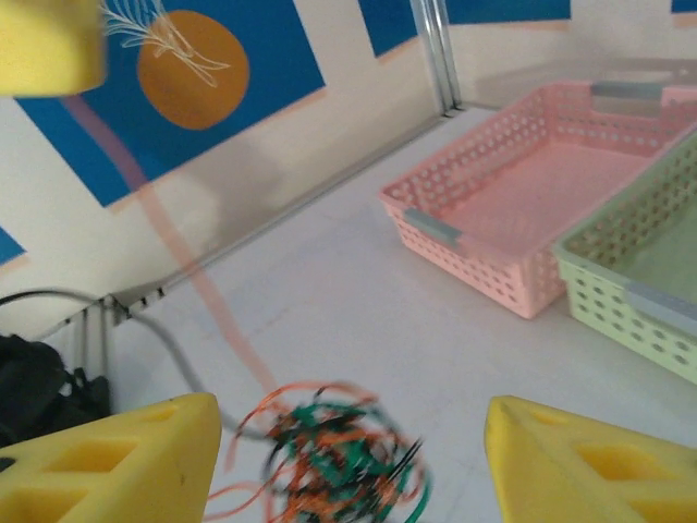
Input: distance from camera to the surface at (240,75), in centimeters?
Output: 66.5 cm
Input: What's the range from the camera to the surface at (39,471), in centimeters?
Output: 6.2 cm
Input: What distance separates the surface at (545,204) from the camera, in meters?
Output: 0.488 m
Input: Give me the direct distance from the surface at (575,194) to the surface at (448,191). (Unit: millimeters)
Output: 143 mm
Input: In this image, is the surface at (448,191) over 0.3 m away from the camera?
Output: yes
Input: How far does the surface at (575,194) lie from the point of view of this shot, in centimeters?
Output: 48.2 cm
